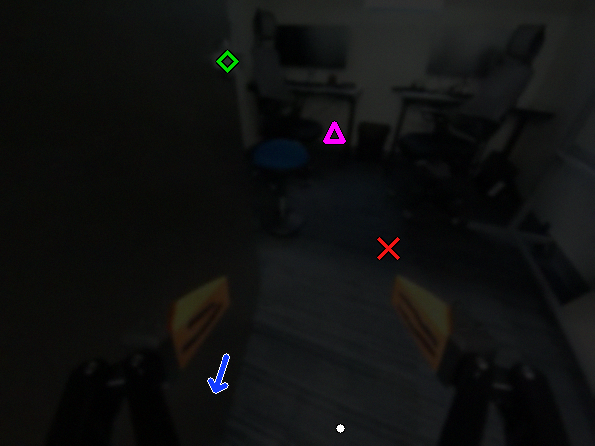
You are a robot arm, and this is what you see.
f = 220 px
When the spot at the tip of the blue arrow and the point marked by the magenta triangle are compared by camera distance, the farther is the point marked by the magenta triangle.
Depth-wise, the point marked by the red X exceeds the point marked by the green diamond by 0.94 meters.
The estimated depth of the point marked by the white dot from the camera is 0.75 meters.
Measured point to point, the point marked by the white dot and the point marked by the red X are 1.01 meters apart.
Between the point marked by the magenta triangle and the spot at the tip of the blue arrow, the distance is 2.92 meters.
